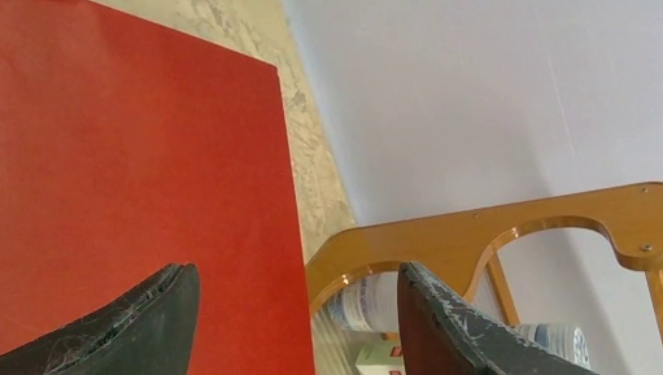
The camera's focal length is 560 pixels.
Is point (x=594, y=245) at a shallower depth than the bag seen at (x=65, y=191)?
no

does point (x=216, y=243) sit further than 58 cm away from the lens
no

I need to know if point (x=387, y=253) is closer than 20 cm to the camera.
no

